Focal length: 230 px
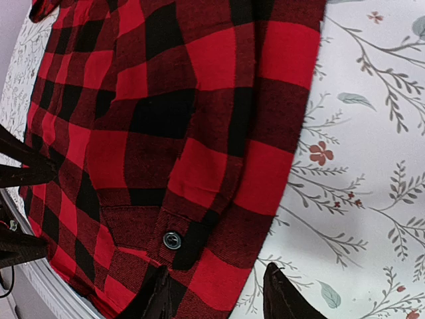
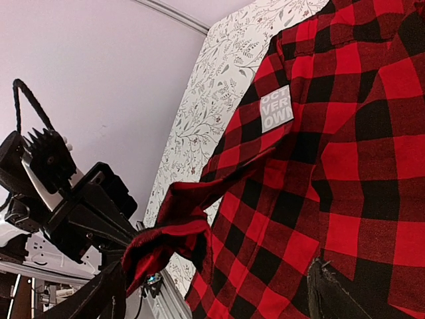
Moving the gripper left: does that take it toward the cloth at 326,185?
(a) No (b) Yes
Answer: a
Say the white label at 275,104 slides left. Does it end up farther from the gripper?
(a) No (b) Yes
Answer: a
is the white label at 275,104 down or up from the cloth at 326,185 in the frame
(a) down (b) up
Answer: b
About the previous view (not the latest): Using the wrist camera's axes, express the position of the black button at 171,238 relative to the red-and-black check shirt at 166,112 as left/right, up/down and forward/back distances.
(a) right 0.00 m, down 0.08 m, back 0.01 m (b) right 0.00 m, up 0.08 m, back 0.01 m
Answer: a
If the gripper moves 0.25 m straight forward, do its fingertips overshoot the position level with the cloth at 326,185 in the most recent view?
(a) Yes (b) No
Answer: a
